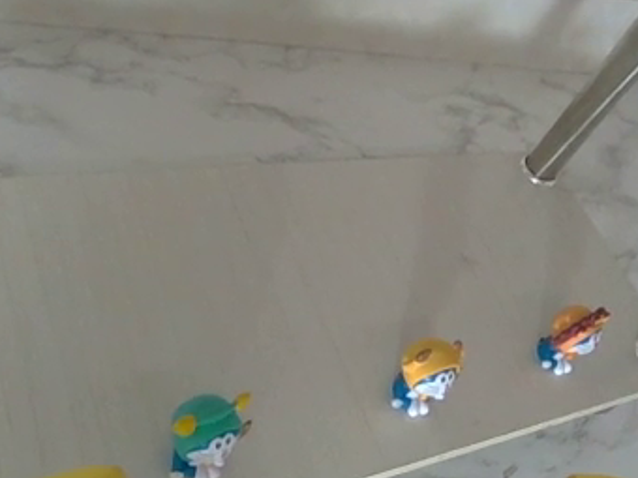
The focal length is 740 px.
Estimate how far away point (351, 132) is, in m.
0.595
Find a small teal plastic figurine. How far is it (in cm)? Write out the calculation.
Pixel: (207, 426)
Endpoints: (173, 440), (239, 440)
Apparent span = 239 − 173 = 66 px
True span ≈ 2.6 cm
Distance from the camera = focal length × true span ÷ apparent span = 740 × 2.6 ÷ 66 = 29.2 cm
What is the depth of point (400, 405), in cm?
37.7
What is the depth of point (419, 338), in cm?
41.4
